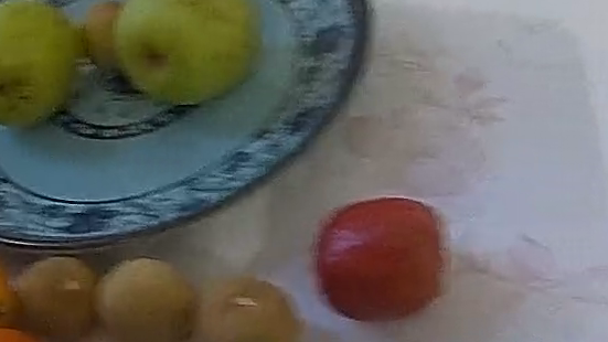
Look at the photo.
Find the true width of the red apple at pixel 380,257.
3.3 centimeters
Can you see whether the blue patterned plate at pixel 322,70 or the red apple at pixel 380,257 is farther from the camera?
the blue patterned plate
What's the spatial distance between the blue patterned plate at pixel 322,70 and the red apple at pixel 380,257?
8.5 centimeters
